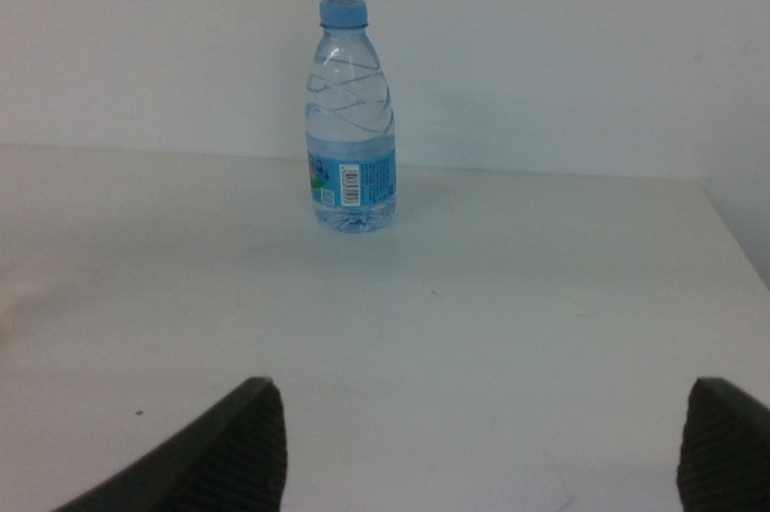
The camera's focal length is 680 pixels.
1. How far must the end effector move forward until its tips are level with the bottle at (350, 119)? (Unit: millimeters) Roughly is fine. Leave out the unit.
383
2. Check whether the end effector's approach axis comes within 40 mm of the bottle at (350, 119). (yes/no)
No.
